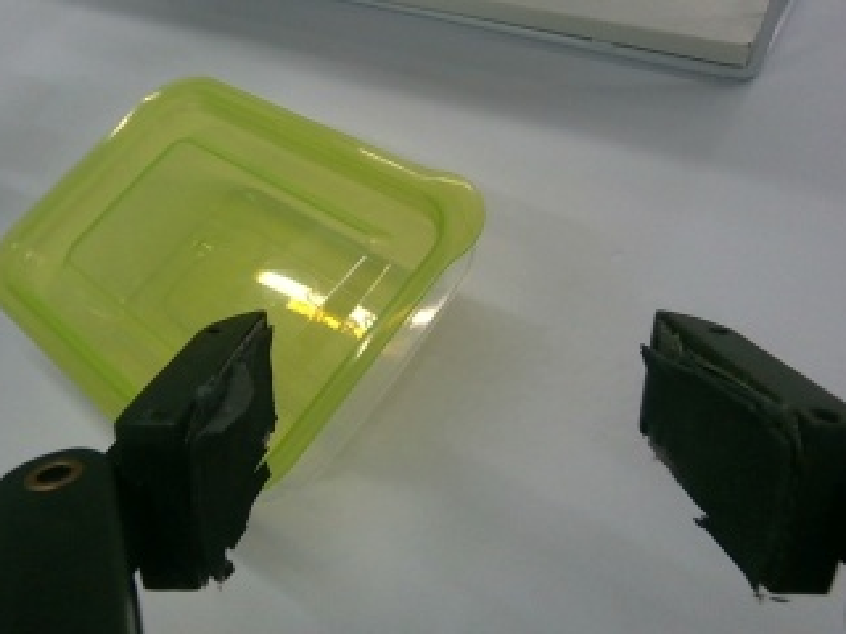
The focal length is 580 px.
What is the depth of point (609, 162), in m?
0.219
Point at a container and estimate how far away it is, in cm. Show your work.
Location: (228, 212)
Edges: (44, 201), (413, 348)
Size in pixels = √((413 − 44)² + (348 − 201)²) = 397 px
True size ≈ 14.4 cm
Distance = focal length × true size ÷ size in pixels = 580 × 14.4 ÷ 397 = 21.0 cm
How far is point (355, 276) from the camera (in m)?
0.168
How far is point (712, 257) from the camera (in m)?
0.192
